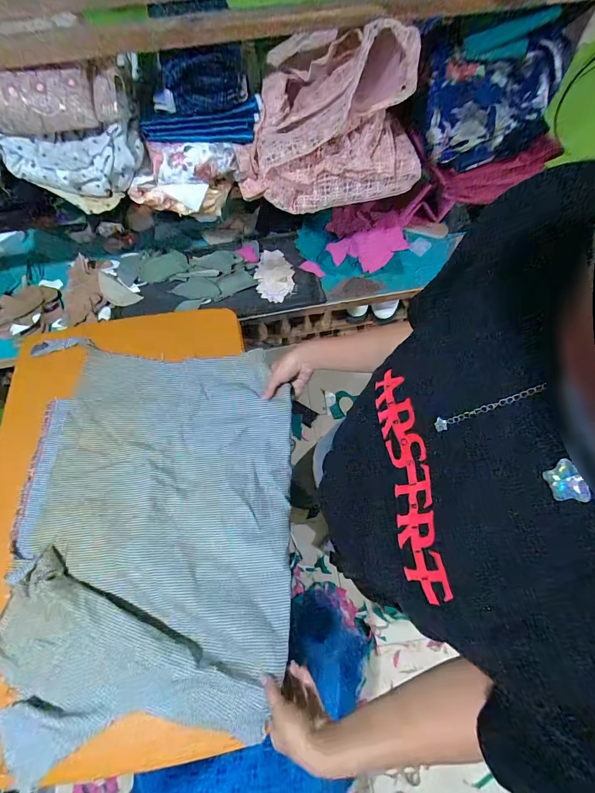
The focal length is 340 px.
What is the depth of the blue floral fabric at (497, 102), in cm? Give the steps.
Edge pixels: (430, 61), (569, 61)
True size ≈ 23.7 cm
Size in pixels = 569 − 430 = 139 px
Depth = focal length × true size / size in pixels = 340 × 23.7 / 139 = 58.0 cm
